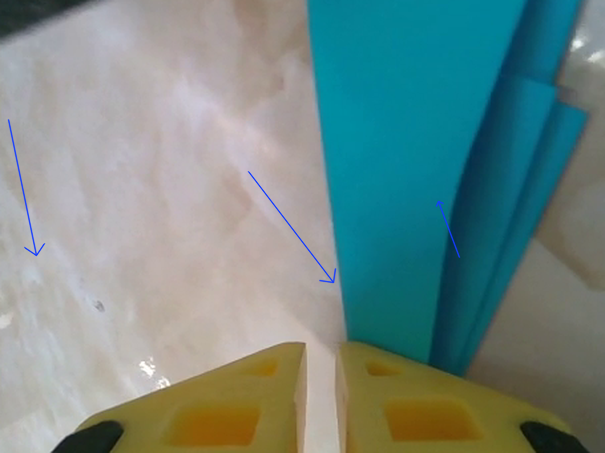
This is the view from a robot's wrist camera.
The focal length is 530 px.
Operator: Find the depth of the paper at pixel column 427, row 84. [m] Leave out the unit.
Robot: 0.08
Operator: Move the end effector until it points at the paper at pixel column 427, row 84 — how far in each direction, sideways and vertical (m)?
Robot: right by 0.02 and up by 0.05
